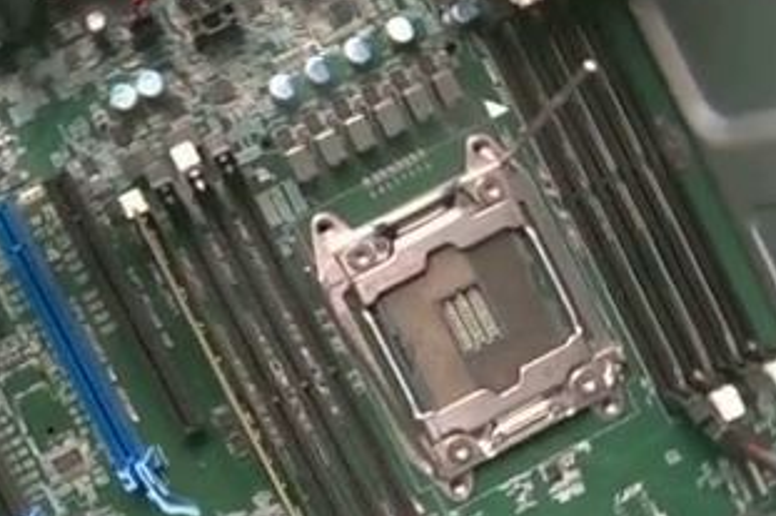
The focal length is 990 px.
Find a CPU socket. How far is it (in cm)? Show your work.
Location: (460, 300)
Edge pixels: (409, 204), (538, 430)
Size in pixels = √((538 − 409)² + (430 − 204)²) = 260 px
Real size ≈ 8.3 cm
Depth = focal length × real size ÷ size in pixels = 990 × 8.3 ÷ 260 = 31.6 cm
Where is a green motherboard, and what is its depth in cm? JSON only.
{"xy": [205, 175], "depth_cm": 30.9}
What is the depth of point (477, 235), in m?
0.310
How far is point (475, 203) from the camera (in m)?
0.312
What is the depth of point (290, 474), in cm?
31.4
